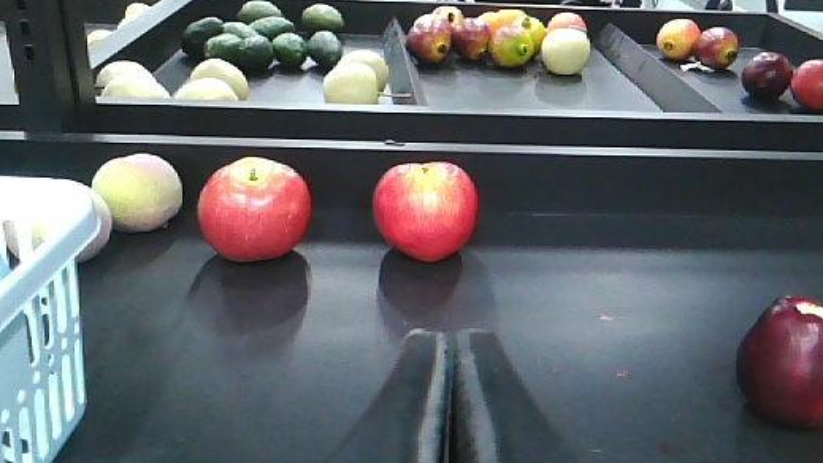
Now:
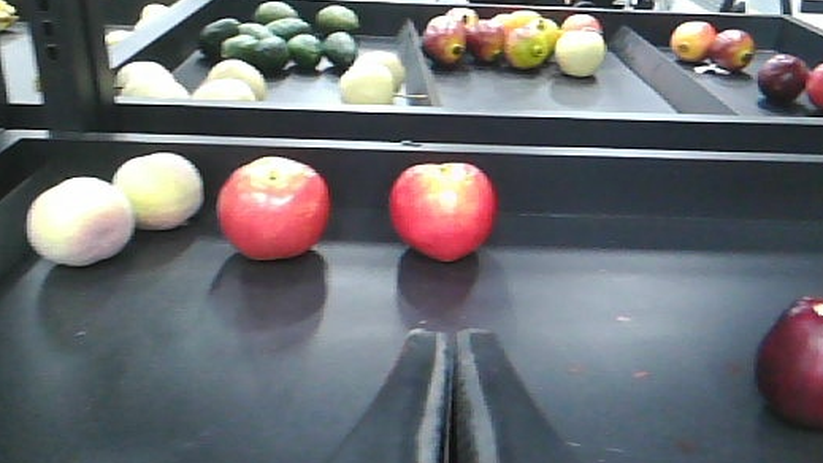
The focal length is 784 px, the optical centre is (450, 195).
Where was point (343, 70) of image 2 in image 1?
[327, 69]
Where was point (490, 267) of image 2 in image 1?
[473, 267]
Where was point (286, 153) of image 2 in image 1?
[267, 153]
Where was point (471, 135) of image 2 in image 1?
[456, 134]
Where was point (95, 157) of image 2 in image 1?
[73, 158]
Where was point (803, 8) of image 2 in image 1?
[788, 6]
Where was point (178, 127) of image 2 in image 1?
[158, 127]
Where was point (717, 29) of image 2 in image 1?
[701, 27]
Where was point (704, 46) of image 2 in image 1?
[689, 44]
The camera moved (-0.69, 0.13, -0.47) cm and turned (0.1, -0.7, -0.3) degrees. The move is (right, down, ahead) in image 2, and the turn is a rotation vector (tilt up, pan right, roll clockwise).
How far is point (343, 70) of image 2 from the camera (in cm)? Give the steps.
Match in image 1: (327, 69)
Lens distortion: small
Corrected for the turn = (327, 69) rotated by (-0.1, 0.7, 0.3) degrees = (337, 70)
Disparity in x = 337 − 343 = -6 px, too small to triangulate
Depth by eye ≈ 135.3 cm
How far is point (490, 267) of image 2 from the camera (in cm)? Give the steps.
Match in image 1: (473, 267)
Lens distortion: small
Corrected for the turn = (473, 267) rotated by (-0.1, 0.7, 0.3) degrees = (482, 269)
Disparity in x = 482 − 490 = -8 px, too small to triangulate
Depth by eye ≈ 74.0 cm
